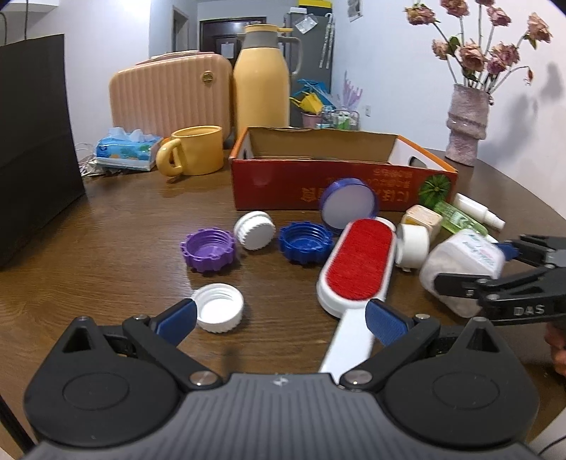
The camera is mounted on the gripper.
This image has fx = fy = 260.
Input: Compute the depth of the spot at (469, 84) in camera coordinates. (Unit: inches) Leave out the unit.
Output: 20.2
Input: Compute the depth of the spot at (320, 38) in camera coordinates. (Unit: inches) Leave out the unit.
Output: 95.3
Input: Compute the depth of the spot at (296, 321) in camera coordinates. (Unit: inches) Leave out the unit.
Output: 7.9
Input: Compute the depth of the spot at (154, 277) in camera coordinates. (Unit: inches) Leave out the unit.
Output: 9.3
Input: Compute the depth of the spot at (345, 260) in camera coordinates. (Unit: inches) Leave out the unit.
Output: 8.7
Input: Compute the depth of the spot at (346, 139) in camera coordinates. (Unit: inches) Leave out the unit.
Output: 20.2
